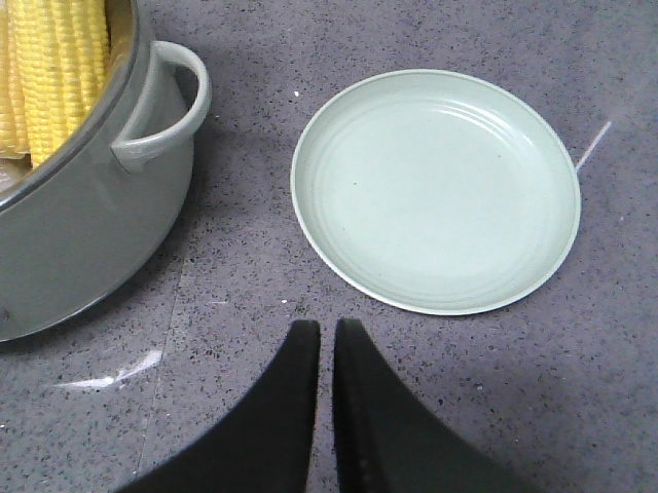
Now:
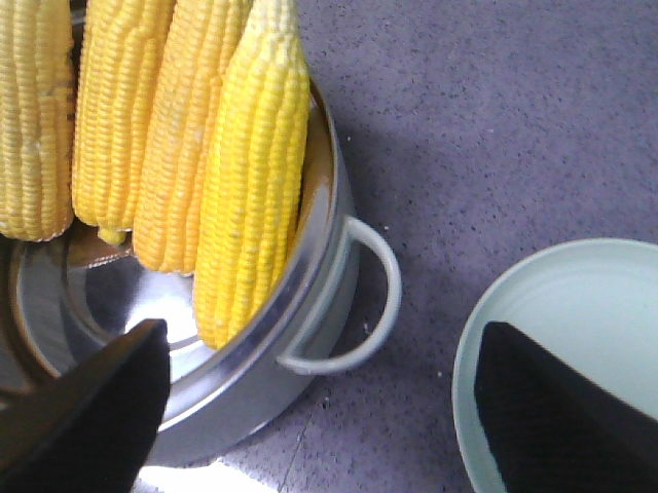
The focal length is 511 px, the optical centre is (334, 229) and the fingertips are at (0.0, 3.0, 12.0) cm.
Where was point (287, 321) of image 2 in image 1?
[111, 100]
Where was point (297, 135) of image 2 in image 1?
out of view
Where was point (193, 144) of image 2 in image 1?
out of view
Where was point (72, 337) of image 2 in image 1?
out of view
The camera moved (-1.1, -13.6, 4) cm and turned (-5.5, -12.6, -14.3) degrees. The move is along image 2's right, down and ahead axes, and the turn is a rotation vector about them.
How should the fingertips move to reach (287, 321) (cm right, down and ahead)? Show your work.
Same point in image 1: (111, 100)
Lens distortion: small
Without the rotation = (111, 100) rotated by (5.5, 12.6, 14.3) degrees = (271, 20)
Parallax in y = 20 - 321 = -301 px
Pixels from centre = 20 - 229 = -209 px
Depth = (focal length * move down - pixels from centre * move ahead) / parallax = (511 * (-13.6) - (-209) * 4) / (-301) = (-6949.6 - (-836)) / (-301) = -6113.6 / (-301) = 20.3 cm
Right of the camera = (x - centre x) * depth / focal length = (287 - 334) * 20.3 / 511 = -1.9 cm
Down from the camera = (y - centre y) * depth / focal length = (321 - 229) * 20.3 / 511 = 3.7 cm
Offset = (right, down, depth) - fingertips = (-1.9, 3.7, 20.3) - (0.0, 3.0, 12.0) = (-1.9, 0.7, 8.3) cm
If I closed now, would that point be between the fingertips? no
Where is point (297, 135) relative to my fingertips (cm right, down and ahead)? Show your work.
Same point in image 1: out of view, so can't triangulate
Depth ≈ 22.9 cm
Right of the camera = (x - centre x) * depth / focal length = (297 - 334) * 22.9 / 511 = -1.7 cm
Down from the camera = (y - centre y) * depth / focal length = (135 - 229) * 22.9 / 511 = -4.2 cm
Offset = (right, down, depth) - fingertips = (-1.7, -4.2, 22.9) - (0.0, 3.0, 12.0) = (-1.7, -7.2, 10.9) cm
If I closed now, would that point be between the fingertips? no
